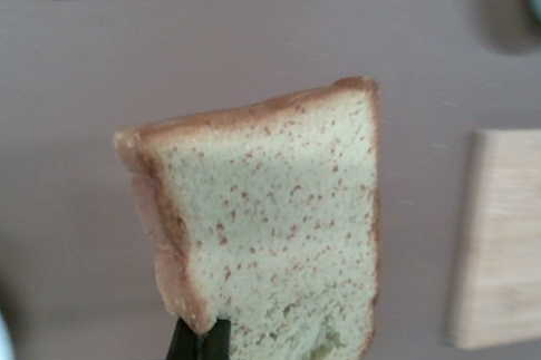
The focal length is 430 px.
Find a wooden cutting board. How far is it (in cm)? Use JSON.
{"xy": [522, 279], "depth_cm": 46.7}
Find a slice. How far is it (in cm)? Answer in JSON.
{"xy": [257, 195], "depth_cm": 15.6}
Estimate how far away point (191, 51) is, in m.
0.34
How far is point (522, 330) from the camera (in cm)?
48.5
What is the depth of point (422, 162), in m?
0.42
